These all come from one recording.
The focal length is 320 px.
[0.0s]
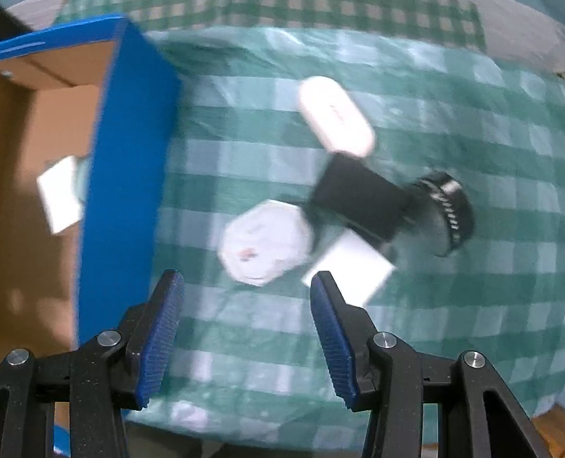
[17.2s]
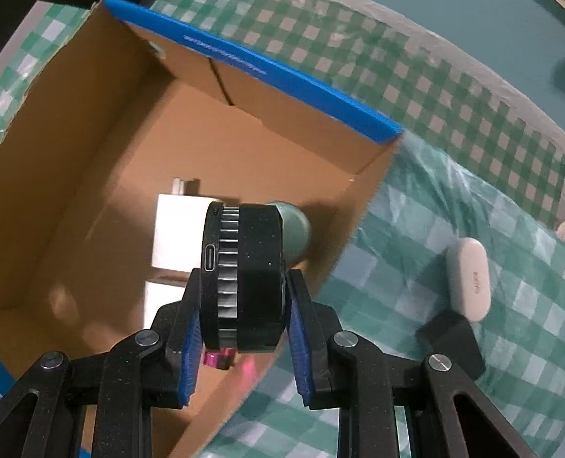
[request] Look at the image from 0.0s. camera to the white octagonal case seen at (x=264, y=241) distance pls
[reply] 23.2 centimeters
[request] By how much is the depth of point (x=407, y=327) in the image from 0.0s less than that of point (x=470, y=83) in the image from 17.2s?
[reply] 34.0 centimeters
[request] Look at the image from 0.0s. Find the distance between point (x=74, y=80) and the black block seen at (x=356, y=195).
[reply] 28.2 centimeters
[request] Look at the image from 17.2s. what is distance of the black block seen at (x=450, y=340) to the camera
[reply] 21.7 centimeters
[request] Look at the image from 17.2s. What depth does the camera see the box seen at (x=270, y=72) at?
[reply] 16.2 centimeters
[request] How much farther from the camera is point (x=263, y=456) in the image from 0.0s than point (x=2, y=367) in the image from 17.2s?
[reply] 12.0 centimeters
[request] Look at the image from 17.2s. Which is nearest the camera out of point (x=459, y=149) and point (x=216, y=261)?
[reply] point (x=216, y=261)
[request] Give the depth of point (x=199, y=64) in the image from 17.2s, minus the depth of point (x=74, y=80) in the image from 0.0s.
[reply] -3.7 centimeters
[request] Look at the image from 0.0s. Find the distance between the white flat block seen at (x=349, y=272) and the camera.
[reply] 22.4 centimeters
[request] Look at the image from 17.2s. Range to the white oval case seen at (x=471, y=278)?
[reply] 23.2 centimeters
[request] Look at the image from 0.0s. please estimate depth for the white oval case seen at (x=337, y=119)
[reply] 22.2 centimeters
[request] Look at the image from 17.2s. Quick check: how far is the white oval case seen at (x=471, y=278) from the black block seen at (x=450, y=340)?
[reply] 5.4 centimeters
